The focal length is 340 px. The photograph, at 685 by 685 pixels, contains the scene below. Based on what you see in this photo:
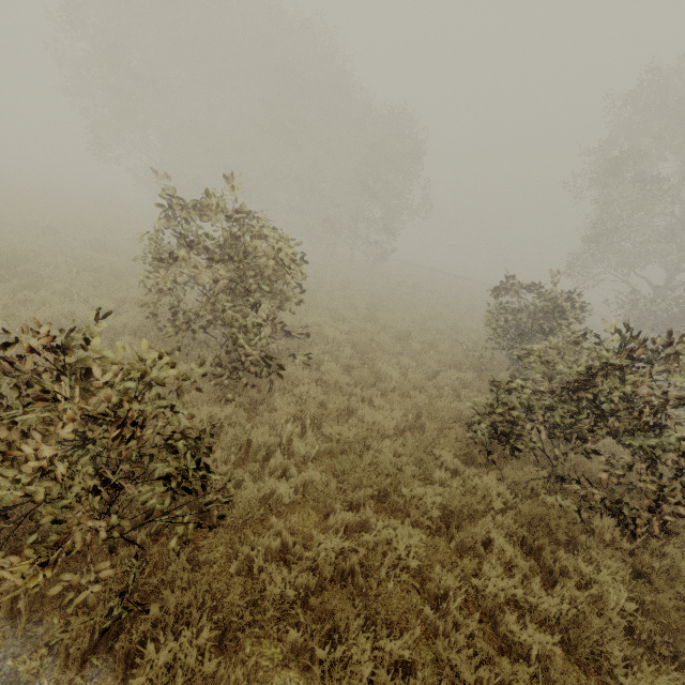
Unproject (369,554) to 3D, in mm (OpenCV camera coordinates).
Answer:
(344, 2675, 4312)

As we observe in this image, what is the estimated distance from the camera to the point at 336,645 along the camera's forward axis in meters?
3.04

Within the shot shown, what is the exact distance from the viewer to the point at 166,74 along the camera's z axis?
27.0 metres

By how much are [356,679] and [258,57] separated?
106ft

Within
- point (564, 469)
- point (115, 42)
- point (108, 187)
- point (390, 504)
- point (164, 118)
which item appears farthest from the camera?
point (108, 187)

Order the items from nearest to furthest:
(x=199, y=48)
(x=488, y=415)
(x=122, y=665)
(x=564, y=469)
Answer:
1. (x=122, y=665)
2. (x=488, y=415)
3. (x=564, y=469)
4. (x=199, y=48)

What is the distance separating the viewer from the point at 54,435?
215 cm

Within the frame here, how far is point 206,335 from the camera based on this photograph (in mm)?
8641

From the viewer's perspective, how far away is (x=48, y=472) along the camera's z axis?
2.64 meters

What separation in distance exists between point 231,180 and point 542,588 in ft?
24.7

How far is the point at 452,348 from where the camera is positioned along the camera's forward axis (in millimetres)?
11977

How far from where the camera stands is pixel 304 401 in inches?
270

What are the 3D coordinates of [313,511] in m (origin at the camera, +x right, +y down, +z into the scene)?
(-0.41, 2.35, 4.77)

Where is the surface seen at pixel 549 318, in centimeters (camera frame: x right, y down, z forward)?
(634, -74, 1049)

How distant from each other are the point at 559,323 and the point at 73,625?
1067cm

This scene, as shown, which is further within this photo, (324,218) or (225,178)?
(324,218)

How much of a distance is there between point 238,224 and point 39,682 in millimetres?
5543

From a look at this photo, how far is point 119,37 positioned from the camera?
23.2 m

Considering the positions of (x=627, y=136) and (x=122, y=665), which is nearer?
(x=122, y=665)

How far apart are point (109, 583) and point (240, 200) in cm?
2664

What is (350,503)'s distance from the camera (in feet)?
16.0

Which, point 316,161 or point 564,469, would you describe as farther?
point 316,161

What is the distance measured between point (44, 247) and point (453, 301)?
2153cm
